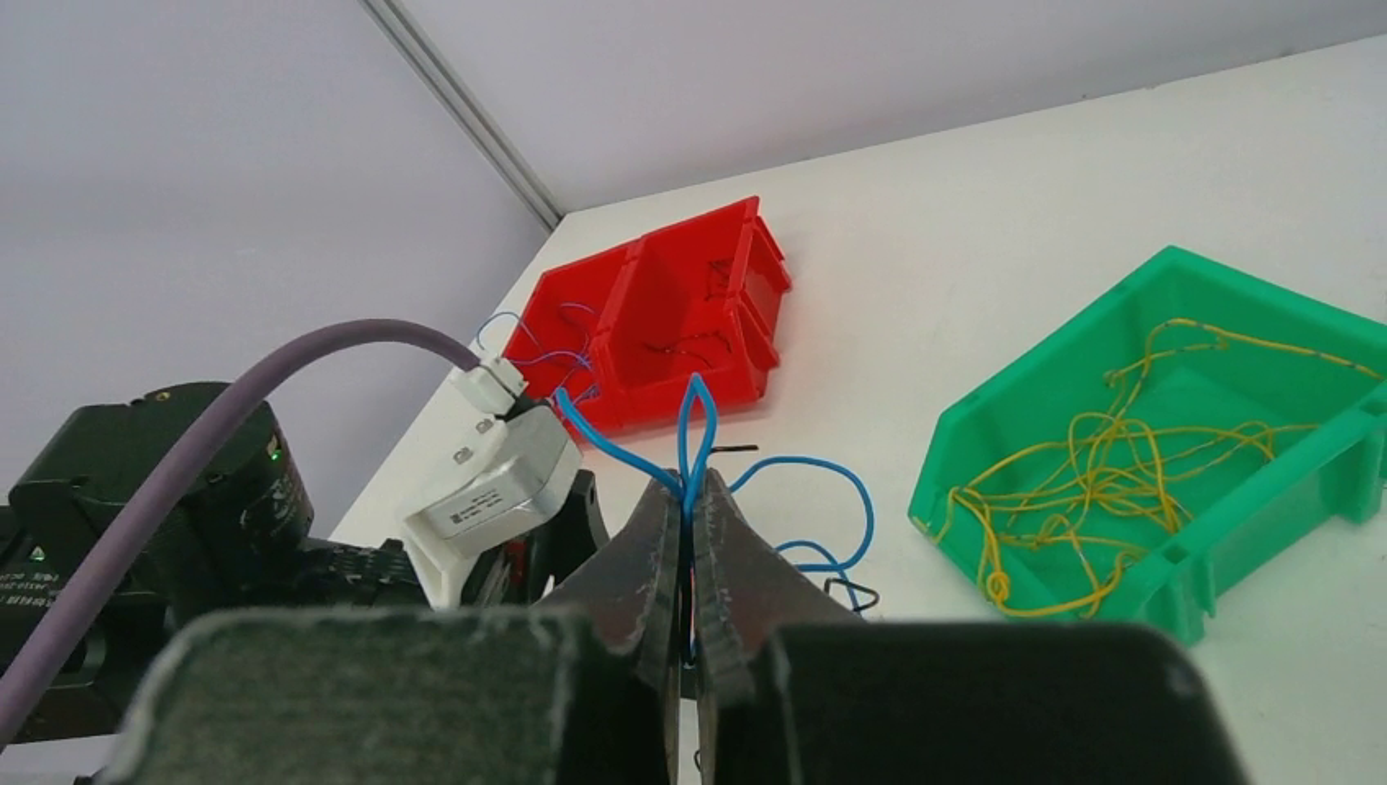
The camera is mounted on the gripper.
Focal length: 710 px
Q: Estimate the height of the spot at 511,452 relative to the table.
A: 23.8 cm
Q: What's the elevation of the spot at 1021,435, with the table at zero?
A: 4.3 cm
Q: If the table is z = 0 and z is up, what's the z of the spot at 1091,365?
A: 5.5 cm
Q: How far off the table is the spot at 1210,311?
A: 5.9 cm
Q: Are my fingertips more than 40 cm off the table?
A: No
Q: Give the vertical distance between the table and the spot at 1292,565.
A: 0.0 cm
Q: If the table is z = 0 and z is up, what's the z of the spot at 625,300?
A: 7.8 cm
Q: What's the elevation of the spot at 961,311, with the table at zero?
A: 0.0 cm
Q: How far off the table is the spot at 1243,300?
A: 7.3 cm
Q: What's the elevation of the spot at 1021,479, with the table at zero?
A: 1.5 cm
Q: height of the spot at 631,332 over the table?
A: 6.1 cm
